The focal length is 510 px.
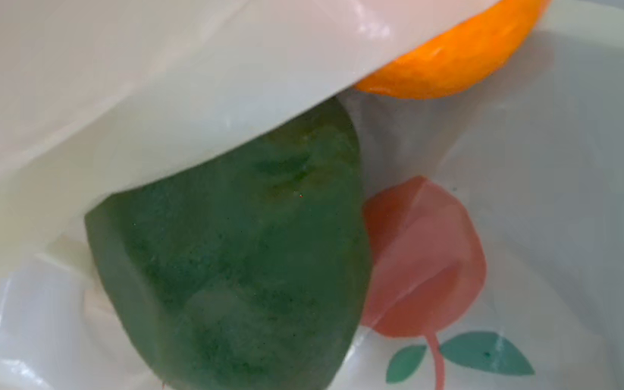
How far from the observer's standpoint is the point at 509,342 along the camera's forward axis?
0.135 metres

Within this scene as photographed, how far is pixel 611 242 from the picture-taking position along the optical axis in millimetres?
125

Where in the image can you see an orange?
(465,55)

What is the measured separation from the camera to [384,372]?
0.482 feet

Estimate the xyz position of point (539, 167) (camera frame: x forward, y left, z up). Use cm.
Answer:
(12.8, -5.2, 0.7)

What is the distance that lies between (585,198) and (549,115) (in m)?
0.019

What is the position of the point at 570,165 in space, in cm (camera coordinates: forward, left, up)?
(12.6, -5.8, 0.7)

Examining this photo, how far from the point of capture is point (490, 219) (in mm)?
133

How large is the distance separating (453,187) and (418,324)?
0.035 metres

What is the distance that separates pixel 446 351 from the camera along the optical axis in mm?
141

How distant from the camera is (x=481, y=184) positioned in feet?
0.435

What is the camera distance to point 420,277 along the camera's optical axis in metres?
0.141

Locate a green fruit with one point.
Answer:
(237,275)

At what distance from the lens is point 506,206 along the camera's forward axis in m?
0.132

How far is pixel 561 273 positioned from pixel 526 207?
0.016 meters
